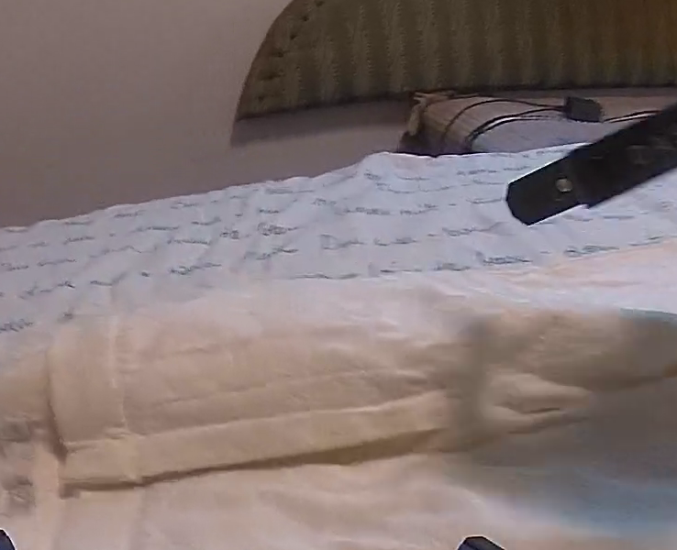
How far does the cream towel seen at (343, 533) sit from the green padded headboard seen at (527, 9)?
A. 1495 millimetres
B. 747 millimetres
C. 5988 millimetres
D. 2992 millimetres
A
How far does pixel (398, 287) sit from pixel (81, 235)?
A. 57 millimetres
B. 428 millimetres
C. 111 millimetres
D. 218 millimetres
B
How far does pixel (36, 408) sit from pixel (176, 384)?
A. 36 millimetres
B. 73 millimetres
B
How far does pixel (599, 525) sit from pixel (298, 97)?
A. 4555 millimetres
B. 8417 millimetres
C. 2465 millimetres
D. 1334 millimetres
D
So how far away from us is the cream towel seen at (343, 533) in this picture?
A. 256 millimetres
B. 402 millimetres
A
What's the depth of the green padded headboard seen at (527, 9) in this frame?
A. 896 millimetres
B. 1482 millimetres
B
